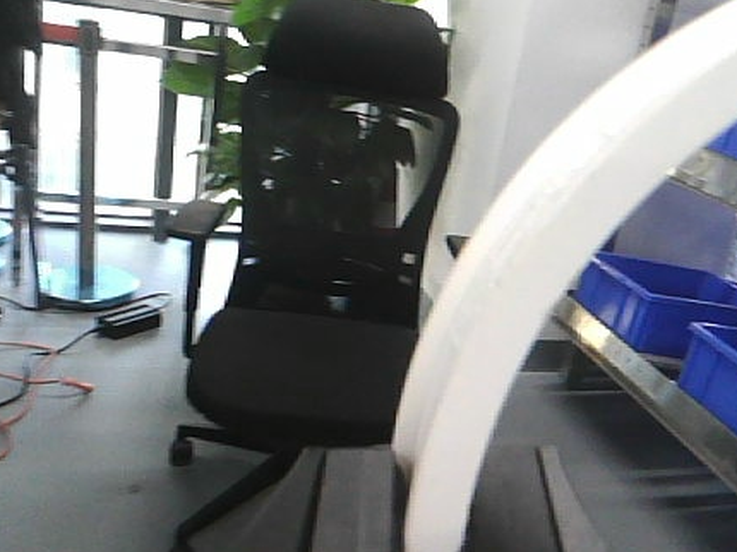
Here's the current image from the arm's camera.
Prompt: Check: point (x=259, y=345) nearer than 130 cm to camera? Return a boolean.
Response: false

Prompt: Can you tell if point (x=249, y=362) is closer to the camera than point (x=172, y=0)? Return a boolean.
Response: true

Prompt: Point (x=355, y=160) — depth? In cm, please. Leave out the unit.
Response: 181

